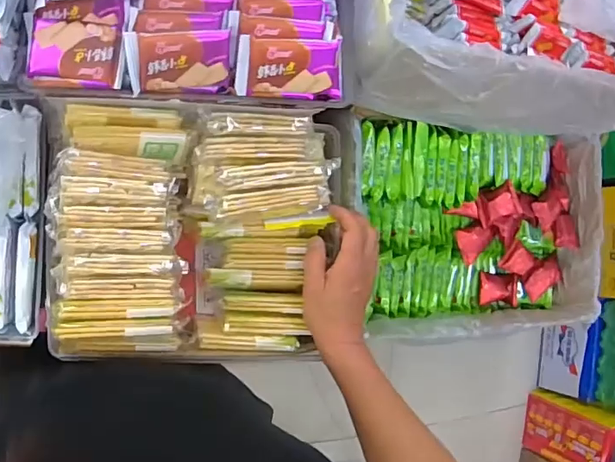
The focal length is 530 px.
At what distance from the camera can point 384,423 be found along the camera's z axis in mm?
439

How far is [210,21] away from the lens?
16.16 inches

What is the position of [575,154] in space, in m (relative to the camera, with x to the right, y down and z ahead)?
(0.431, -0.118, 0.761)

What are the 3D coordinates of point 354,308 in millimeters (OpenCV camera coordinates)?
(47, 75, 515)

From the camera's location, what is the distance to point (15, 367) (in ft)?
1.472

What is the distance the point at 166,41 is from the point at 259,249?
0.238 meters

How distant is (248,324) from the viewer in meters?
0.530

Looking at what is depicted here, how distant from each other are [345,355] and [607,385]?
140.8 centimetres

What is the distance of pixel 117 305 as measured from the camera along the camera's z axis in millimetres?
431

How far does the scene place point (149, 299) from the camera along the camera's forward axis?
0.446m

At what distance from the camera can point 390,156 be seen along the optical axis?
59.9 centimetres

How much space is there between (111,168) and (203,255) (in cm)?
16.4

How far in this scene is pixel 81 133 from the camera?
43.3 cm

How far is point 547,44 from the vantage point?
576 mm

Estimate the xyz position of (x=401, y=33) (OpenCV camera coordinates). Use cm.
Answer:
(8.8, -17.3, 44.3)
